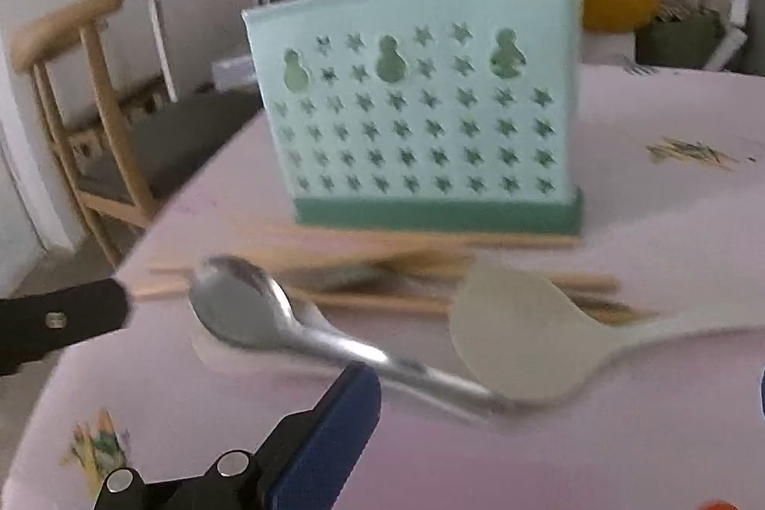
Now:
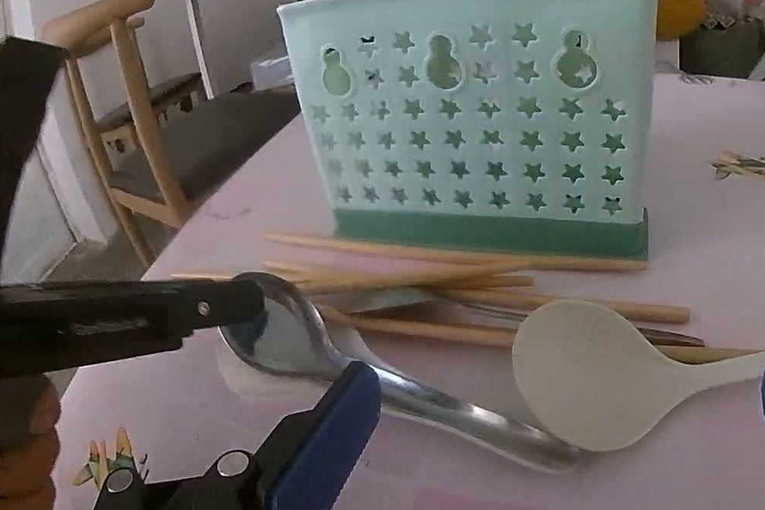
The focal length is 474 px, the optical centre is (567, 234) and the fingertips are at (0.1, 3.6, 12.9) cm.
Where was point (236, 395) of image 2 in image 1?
[210, 369]
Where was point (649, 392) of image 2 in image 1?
[578, 351]
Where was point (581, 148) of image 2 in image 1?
[515, 135]
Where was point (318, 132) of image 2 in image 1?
[279, 127]
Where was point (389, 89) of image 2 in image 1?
[343, 86]
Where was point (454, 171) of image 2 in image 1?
[402, 159]
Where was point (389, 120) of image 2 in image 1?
[343, 114]
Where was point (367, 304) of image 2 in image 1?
[324, 282]
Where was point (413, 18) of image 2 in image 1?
[363, 20]
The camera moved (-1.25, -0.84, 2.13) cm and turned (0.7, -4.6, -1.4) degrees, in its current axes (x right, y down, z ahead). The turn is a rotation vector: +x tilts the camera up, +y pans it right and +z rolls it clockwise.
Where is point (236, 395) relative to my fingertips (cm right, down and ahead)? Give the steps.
In image 1: (210, 369)
Lens distortion: too large to triangulate
Depth ≈ 16.7 cm
Right of the camera ≈ -15.0 cm
Down from the camera ≈ 7.3 cm
Offset = (right, down, depth) − fingertips = (-15.0, 7.3, 16.7) − (0.1, 3.6, 12.9) = (-15.1, 3.7, 3.8) cm
Between the fingers? no
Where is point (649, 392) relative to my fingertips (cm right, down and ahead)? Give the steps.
In image 1: (578, 351)
Lens distortion: too large to triangulate
Depth ≈ 16.8 cm
Right of the camera ≈ 3.1 cm
Down from the camera ≈ 5.9 cm
Offset = (right, down, depth) − fingertips = (3.1, 5.9, 16.8) − (0.1, 3.6, 12.9) = (3.0, 2.3, 3.9) cm
Between the fingers? no
